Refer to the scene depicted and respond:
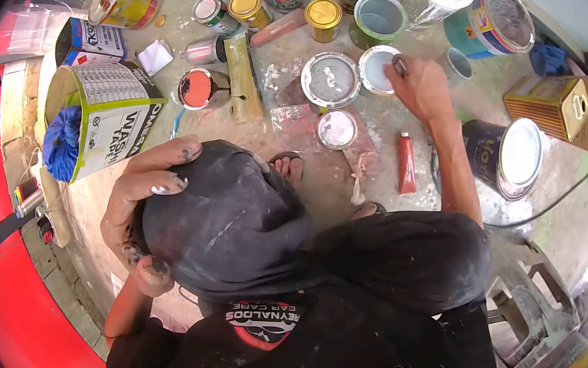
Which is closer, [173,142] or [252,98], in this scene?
[173,142]

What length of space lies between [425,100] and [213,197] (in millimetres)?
299

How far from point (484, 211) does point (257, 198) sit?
757mm

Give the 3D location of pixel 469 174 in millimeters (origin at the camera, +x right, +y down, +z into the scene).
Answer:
(266, -18, 282)

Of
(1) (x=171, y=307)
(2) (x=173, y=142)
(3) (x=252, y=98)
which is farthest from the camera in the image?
(1) (x=171, y=307)

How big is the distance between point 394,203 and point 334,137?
0.849 ft

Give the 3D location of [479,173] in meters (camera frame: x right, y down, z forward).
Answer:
(0.446, -0.031, 0.432)

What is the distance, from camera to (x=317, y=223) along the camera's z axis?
0.681 meters

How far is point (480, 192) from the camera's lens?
0.564 m

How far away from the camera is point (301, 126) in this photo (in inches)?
22.23

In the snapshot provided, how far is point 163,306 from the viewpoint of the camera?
0.939 meters

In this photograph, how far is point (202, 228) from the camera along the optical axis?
147mm

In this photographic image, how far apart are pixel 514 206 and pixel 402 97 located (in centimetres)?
71.2

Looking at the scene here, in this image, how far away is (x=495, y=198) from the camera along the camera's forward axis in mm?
558

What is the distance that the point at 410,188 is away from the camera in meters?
0.576

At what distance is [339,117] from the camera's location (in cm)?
53.8

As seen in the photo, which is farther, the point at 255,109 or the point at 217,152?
the point at 255,109

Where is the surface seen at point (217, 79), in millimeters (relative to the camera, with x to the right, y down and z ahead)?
(-181, -241, 484)

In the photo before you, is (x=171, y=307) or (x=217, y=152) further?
(x=171, y=307)

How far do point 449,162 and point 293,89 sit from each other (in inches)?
15.26

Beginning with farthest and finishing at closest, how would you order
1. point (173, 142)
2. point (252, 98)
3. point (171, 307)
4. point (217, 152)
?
point (171, 307) > point (252, 98) > point (217, 152) > point (173, 142)

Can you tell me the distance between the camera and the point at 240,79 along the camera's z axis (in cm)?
54.3

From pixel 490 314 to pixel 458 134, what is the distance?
2.678 ft
